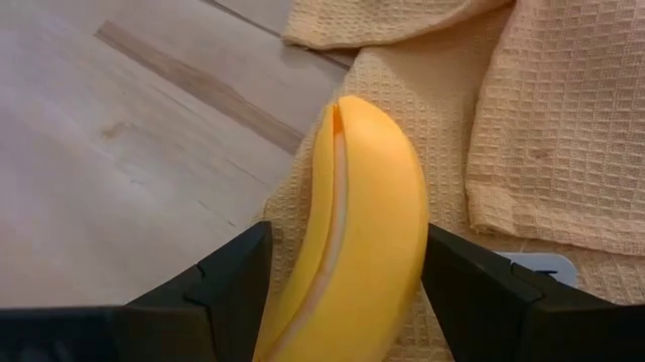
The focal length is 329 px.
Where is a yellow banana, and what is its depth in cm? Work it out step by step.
Pixel: (352, 231)
Edge pixels: (306, 230), (422, 264)
Apparent size = √((422 - 306)² + (264 - 230)²) = 121 px
Real size ≈ 3.3 cm
Depth = focal length × real size / apparent size = 329 × 3.3 / 121 = 9.0 cm
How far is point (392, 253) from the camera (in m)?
0.085
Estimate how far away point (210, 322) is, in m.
0.062
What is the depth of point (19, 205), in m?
0.142
